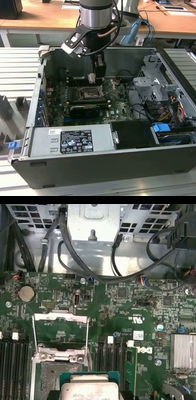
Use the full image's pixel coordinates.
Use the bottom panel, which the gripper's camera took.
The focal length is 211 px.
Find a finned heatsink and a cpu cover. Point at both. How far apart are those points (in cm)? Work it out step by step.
Finned heatsink: pixel (190, 351), depth ≈ 25.3 cm
Cpu cover: pixel (62, 354), depth ≈ 25.8 cm
Difference in the image plane ≈ 15.6 cm
Depth difference = 25.8 − 25.3 = 0.5 cm
Distance = √(difference in the image plane² + depth difference²) = √(15.6² + 0.5²) = 15.6 cm
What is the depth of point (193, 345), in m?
0.253
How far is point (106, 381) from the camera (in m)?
0.156
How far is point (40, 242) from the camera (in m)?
0.294
